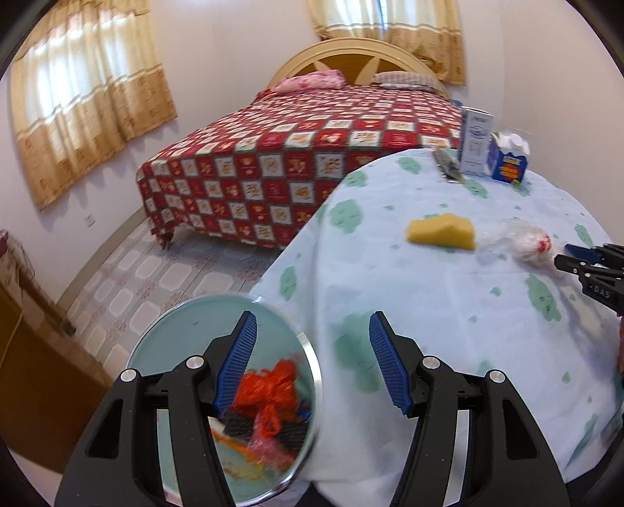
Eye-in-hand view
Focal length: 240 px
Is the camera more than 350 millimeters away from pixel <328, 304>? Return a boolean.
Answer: false
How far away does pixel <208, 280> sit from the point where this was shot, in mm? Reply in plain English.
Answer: The z-distance from the camera to pixel <208, 280> is 1111 millimeters.
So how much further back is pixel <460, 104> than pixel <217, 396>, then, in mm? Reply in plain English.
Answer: The depth of pixel <460, 104> exceeds that of pixel <217, 396> by 1545 millimeters.
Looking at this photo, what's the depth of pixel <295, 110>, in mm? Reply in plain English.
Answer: In camera coordinates, pixel <295, 110> has a depth of 1051 millimeters.
